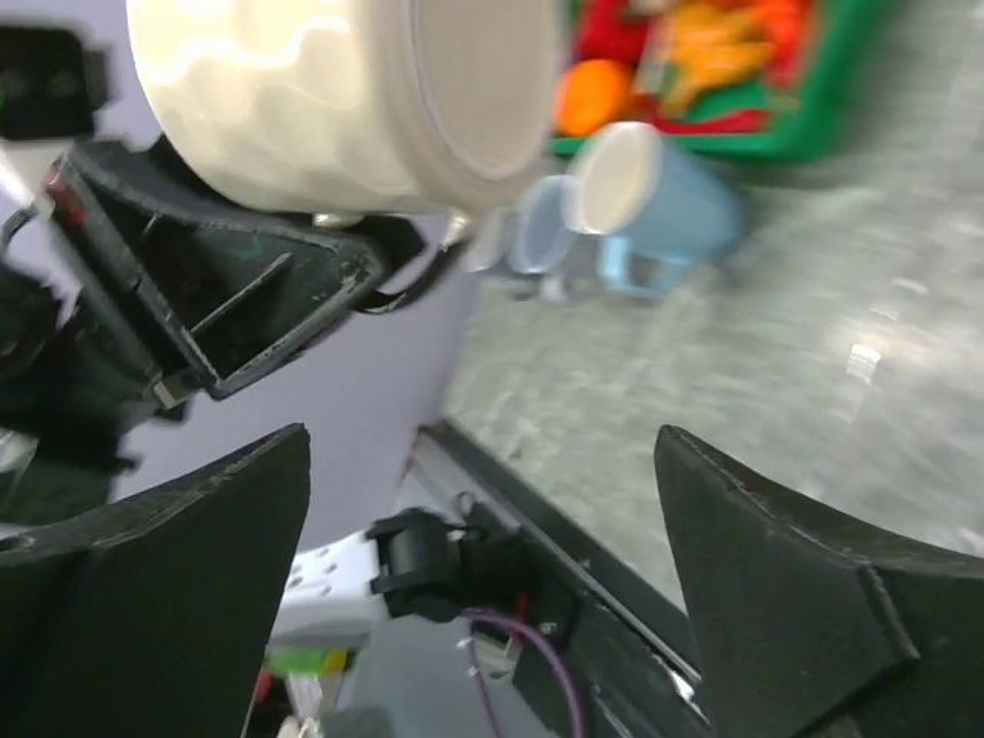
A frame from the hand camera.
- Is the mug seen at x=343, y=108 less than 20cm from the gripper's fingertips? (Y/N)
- Y
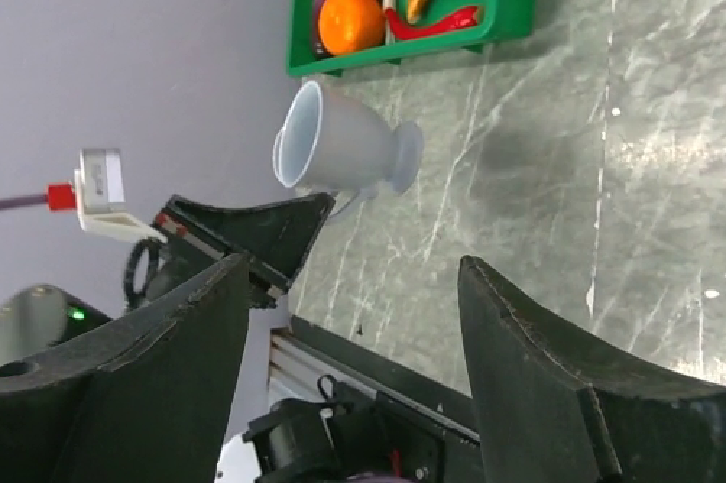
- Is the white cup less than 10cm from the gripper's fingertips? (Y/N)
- N
